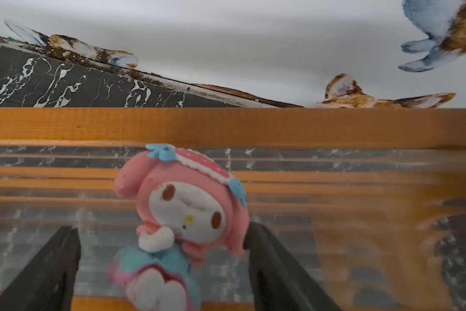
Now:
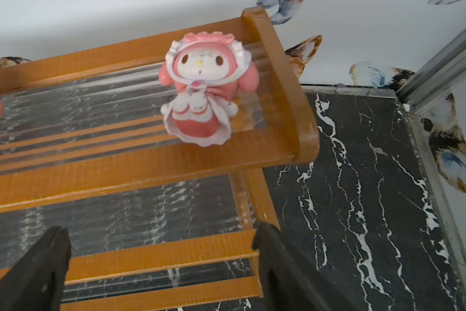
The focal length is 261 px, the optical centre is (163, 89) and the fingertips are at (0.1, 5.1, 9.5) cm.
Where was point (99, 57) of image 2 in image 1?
[332, 127]
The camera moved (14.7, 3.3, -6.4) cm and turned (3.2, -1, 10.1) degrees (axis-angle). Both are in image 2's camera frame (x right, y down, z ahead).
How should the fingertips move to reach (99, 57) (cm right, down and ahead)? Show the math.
Same point in image 1: (332, 127)
Lens distortion: small
Corrected for the turn = (332, 127) rotated by (-3.2, 1, -10.1) degrees = (345, 111)
Shift in x = 345 - 99 = 246 px
Pixels from centre = 345 - 163 = 182 px
Depth = (focal length · move right - pixels from centre · move ahead) / shift = (261 · 14.7 - 182 · (-6.4)) / 246 = (3836.7 - (-1164.8)) / 246 = 5001.5 / 246 = 20.3 cm
Right of the camera ≈ -4.9 cm
Down from the camera ≈ -2.3 cm
From the fingertips = (right, down, depth) - fingertips = (-4.9, -2.3, 20.3) - (0.1, 5.1, 9.5) = (-5.0, -7.4, 10.8) cm
If I closed now, would that point be between the fingertips? no
